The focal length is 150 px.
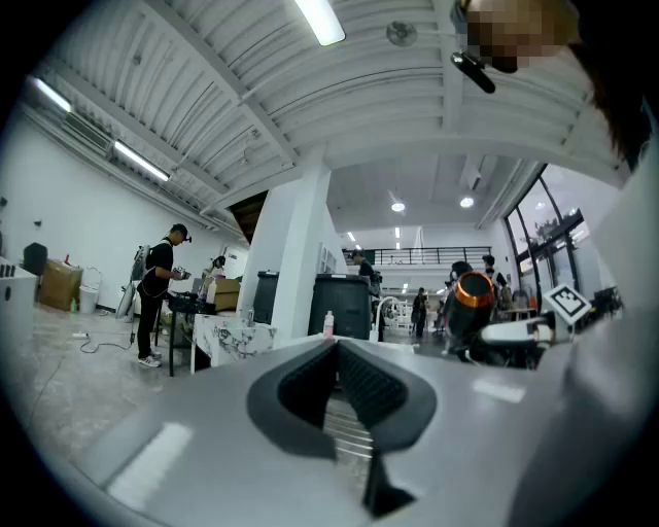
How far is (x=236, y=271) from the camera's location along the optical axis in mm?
4314

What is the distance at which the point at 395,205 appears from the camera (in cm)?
591.3

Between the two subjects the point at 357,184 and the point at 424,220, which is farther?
the point at 424,220

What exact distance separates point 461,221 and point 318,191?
7.18 meters

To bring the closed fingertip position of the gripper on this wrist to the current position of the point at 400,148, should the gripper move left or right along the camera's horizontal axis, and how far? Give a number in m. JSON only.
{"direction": "right", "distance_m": 0.715}

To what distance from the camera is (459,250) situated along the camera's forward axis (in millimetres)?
5473

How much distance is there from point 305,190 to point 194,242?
369.2 cm

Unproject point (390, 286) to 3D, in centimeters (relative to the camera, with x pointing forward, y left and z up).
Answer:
(626.6, -247.1, -102.6)

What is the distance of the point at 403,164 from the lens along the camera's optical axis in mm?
4268

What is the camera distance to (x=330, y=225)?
3.76 meters

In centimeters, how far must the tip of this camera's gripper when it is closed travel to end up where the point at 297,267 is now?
116.7

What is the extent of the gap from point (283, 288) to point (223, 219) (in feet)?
11.00

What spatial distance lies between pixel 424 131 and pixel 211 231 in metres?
5.00

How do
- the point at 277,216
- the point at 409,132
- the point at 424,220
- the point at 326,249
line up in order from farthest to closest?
the point at 424,220
the point at 326,249
the point at 277,216
the point at 409,132

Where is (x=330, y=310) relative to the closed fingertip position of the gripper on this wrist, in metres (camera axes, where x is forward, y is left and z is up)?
(1.243, 0.027, -0.377)

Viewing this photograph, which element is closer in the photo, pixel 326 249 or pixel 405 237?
pixel 326 249

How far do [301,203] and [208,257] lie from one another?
3748mm

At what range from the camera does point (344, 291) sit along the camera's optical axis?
1374mm

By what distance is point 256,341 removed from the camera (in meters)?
0.98

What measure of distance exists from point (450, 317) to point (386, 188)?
6.26 metres

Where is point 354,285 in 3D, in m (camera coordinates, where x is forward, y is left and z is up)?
(1.382, -0.204, -0.210)

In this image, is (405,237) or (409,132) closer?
(409,132)

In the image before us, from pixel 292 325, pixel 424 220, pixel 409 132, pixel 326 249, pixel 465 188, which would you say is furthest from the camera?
pixel 424 220

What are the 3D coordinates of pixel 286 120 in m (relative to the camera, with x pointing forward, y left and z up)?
(1.376, 0.522, 1.631)

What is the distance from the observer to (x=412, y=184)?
5.02 meters

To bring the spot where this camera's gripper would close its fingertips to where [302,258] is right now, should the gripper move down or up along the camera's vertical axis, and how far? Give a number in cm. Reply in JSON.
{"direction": "up", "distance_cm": 8.3}

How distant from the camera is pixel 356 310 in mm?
1306
